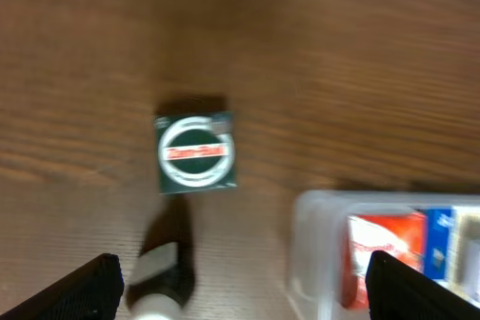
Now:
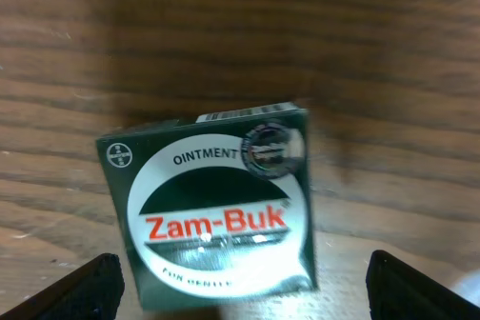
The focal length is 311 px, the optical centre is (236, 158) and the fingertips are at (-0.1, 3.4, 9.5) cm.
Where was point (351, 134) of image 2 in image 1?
[249, 129]
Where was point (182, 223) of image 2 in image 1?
[182, 151]
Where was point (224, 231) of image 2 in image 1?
[199, 155]
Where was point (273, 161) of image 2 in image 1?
[220, 128]
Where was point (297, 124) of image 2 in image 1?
[229, 116]
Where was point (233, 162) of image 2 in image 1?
[205, 127]
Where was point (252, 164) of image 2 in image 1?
[212, 128]
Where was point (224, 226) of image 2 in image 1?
[199, 153]
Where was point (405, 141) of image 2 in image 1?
[270, 133]
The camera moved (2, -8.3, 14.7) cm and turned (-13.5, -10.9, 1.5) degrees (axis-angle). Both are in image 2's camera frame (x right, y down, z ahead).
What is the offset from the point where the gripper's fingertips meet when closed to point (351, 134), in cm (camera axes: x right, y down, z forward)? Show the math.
In image 1: (249, 129)
Lens distortion: small
Corrected for the turn = (249, 129) rotated by (13.5, 10.9, -1.5) degrees = (310, 49)
Disparity in y = 49 − 134 = -85 px
Pixels from centre = 49 − 158 = -109 px
Depth = (focal length × move down − pixels from centre × move ahead) / disparity = (311 × (-8.3) − (-109) × 14.7) / (-85) = (-2581.3 − (-1602.3)) / (-85) = -979 / (-85) = 11.5 cm
Right of the camera = (x − centre x) × depth / focal length = (351 − 236) × 11.5 / 311 = 4.3 cm
Down from the camera = (y − centre y) × depth / focal length = (134 − 158) × 11.5 / 311 = -0.9 cm
From the fingertips = (right, down, depth) − fingertips = (4.3, -0.9, 11.5) − (-0.1, 3.4, 9.5) = (4.4, -4.3, 2.0) cm
Between the fingers? no
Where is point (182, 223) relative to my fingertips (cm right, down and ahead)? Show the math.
In image 1: (182, 151)
Lens distortion: small
Corrected for the turn = (182, 151) rotated by (13.5, 10.9, -1.5) degrees = (240, 77)
Disparity in y = 77 − 223 = -146 px
Pixels from centre = 77 − 158 = -81 px
Depth = (focal length × move down − pixels from centre × move ahead) / disparity = (311 × (-8.3) − (-81) × 14.7) / (-146) = (-2581.3 − (-1190.7)) / (-146) = -1390.6 / (-146) = 9.5 cm
Right of the camera = (x − centre x) × depth / focal length = (182 − 236) × 9.5 / 311 = -1.6 cm
Down from the camera = (y − centre y) × depth / focal length = (223 − 158) × 9.5 / 311 = 2.0 cm
From the fingertips = (right, down, depth) − fingertips = (-1.6, 2.0, 9.5) − (-0.1, 3.4, 9.5) = (-1.5, -1.4, 0.0) cm
Between the fingers? maybe
